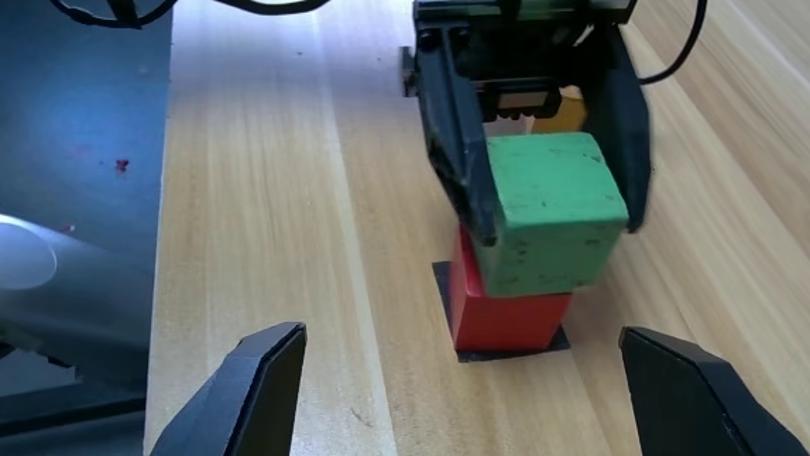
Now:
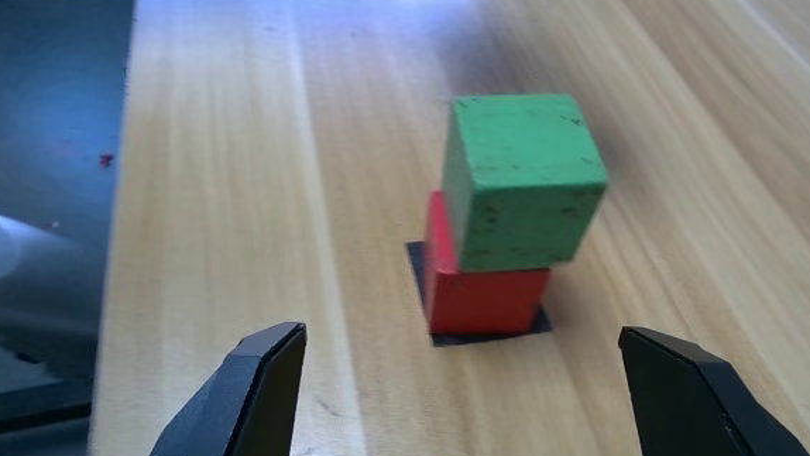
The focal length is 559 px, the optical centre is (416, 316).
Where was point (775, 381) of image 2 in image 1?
[781, 399]
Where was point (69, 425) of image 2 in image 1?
[89, 425]
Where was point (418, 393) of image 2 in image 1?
[446, 406]
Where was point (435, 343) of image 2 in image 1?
[460, 359]
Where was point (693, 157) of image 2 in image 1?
[704, 181]
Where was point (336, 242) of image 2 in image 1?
[367, 261]
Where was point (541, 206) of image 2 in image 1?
[566, 239]
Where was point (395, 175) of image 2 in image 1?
[421, 197]
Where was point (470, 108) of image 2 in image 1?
[499, 147]
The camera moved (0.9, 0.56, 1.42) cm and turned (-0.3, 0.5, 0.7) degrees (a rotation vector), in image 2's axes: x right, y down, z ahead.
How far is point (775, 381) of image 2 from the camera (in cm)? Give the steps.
In image 1: (781, 399)
Lens distortion: small
Corrected for the turn = (781, 399) rotated by (0.3, -0.5, -0.7) degrees = (775, 391)
Parallax in y = 391 - 381 = 10 px
Pixels from centre = 391 - 316 = 75 px
Depth = (focal length * move down - pixels from centre * move ahead) / parallax = (559 * 0.56 - 75 * 1.42) / 10 = (313.04 - 106.5) / 10 = 206.54 / 10 = 20.7 cm
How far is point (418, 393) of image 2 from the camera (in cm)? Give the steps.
In image 1: (446, 406)
Lens distortion: small
Corrected for the turn = (446, 406) rotated by (0.3, -0.5, -0.7) degrees = (442, 403)
Parallax in x = 442 - 418 = 24 px
Pixels from centre = 442 - 416 = 26 px
Depth = (focal length * move right - pixels from centre * move ahead) / parallax = (559 * 0.9 - 26 * 1.42) / 24 = (503.1 - 36.92) / 24 = 466.18 / 24 = 19.4 cm
